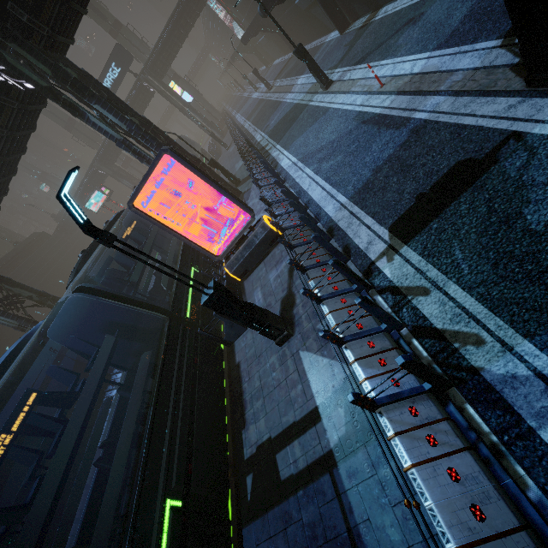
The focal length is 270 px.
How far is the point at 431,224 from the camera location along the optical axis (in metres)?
5.58

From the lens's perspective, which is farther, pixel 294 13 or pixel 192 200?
pixel 294 13

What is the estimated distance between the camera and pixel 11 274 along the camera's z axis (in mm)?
32375

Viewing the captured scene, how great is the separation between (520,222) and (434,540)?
4.47 m

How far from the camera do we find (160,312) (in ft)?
29.0

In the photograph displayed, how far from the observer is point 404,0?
1268 cm

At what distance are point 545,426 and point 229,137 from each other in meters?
39.8

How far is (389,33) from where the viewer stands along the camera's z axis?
1213 centimetres

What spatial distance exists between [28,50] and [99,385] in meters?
13.0

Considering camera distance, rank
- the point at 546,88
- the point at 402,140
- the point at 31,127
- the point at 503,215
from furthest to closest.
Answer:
the point at 31,127 > the point at 402,140 > the point at 546,88 > the point at 503,215

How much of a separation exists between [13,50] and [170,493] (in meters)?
18.5

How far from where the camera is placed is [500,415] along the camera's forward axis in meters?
3.43

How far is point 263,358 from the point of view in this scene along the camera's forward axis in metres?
7.65

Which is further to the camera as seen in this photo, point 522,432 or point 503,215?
point 503,215

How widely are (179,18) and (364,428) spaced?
145ft

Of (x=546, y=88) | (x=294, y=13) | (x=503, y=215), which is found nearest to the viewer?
(x=503, y=215)

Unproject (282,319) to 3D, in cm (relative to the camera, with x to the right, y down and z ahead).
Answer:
(24, 123, 736)

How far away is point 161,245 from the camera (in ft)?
52.1

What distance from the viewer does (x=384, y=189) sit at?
23.8ft

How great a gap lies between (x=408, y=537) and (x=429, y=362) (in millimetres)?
2267

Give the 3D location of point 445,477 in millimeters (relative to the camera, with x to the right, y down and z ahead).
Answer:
(1943, 2302, 3102)

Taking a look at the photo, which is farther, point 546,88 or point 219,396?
point 219,396

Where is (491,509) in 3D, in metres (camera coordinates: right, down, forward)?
(2.24, 2.43, 2.82)
